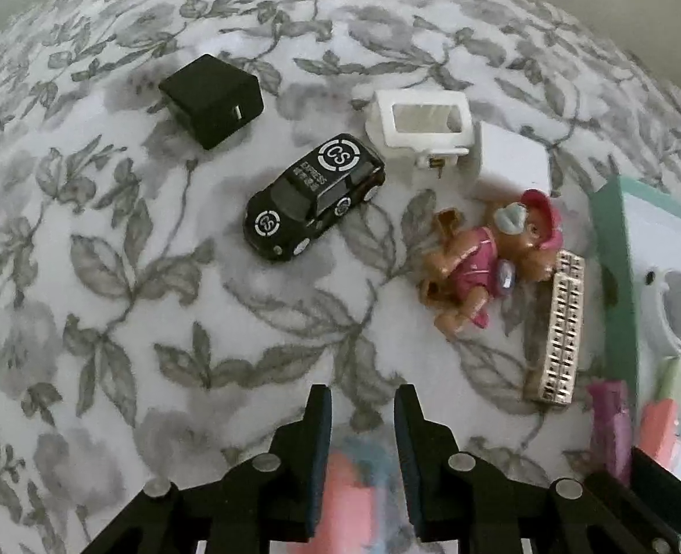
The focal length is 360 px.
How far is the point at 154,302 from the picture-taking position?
15.4cm

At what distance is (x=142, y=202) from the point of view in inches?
6.68

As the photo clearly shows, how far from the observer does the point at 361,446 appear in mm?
140

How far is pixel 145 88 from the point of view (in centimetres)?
19.3

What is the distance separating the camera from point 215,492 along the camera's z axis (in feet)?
0.22

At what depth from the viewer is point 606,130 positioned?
20.9cm

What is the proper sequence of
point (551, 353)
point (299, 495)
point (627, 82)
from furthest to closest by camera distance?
1. point (627, 82)
2. point (551, 353)
3. point (299, 495)

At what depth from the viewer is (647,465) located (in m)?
0.09

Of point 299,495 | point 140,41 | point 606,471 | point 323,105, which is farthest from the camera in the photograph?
point 140,41

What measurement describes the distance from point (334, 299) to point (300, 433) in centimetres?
7.8

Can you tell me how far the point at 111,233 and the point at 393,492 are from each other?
190 mm

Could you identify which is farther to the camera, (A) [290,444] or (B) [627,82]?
(B) [627,82]

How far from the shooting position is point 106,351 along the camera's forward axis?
145mm

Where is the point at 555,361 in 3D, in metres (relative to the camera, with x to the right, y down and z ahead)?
(0.100, 0.038, 0.142)

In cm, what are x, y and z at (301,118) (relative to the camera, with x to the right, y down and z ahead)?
(-2.3, -9.1, 19.0)

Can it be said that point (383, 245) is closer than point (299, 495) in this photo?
No

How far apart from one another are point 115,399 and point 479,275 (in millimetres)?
177

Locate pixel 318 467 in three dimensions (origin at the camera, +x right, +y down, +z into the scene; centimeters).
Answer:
(-0.6, 4.6, 7.8)

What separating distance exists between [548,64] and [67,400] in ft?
1.35

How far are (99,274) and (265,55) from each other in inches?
6.81

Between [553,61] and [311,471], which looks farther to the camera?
[553,61]

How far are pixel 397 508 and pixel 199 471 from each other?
9.0cm

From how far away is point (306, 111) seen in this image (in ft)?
0.63
